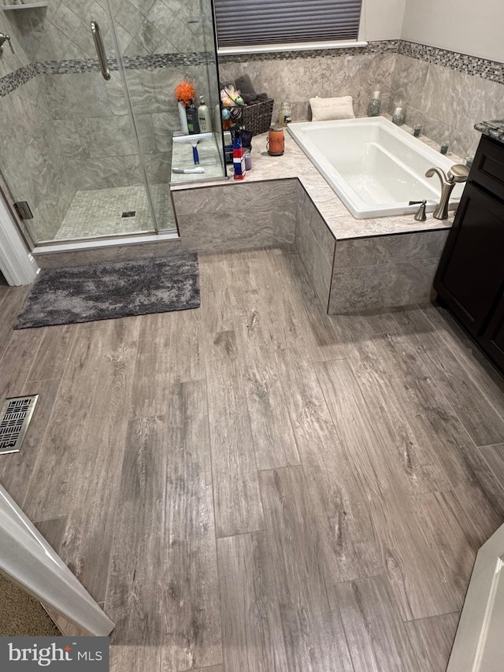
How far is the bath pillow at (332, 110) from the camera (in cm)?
315.8
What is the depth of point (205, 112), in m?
3.04
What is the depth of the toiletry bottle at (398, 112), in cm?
308.4
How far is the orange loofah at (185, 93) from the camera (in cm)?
299.4
